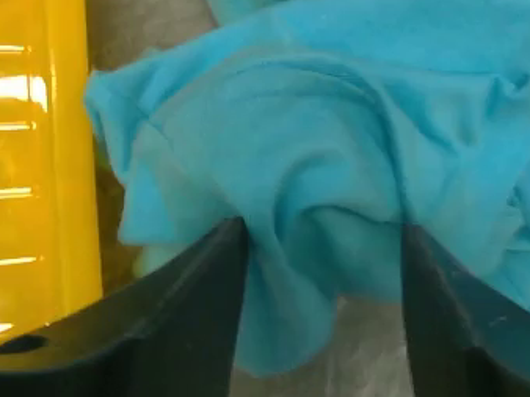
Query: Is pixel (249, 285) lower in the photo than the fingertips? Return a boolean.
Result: True.
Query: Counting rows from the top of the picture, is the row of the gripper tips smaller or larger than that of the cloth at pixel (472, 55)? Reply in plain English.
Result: The row number is larger for the gripper tips.
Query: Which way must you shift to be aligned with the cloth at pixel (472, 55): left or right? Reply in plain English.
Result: The side of the gripper that the cloth at pixel (472, 55) is on is the right.
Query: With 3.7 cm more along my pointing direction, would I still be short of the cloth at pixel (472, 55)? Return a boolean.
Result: true
